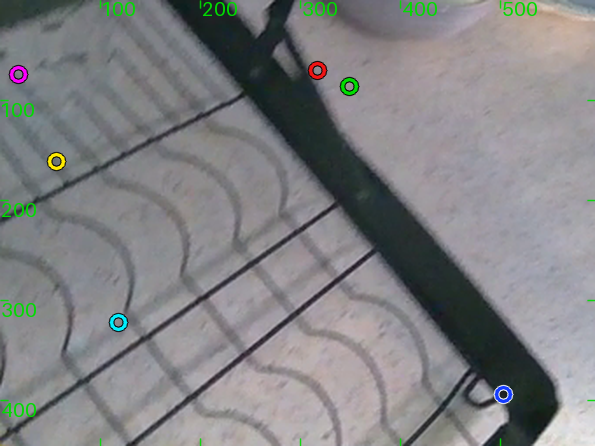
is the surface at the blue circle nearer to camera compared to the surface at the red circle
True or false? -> True
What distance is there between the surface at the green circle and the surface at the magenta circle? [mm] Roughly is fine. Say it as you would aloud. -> Two hundred thirteen millimetres
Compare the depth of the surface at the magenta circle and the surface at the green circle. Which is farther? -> The surface at the green circle
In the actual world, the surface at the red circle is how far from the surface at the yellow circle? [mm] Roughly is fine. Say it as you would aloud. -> One hundred eighty-nine millimetres
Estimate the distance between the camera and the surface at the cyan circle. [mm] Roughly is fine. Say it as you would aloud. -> Three hundred sixty-four millimetres
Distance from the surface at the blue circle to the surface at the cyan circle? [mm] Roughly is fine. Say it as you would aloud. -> Two hundred seventeen millimetres
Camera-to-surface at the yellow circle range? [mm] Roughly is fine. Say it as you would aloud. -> Three hundred ninety-four millimetres
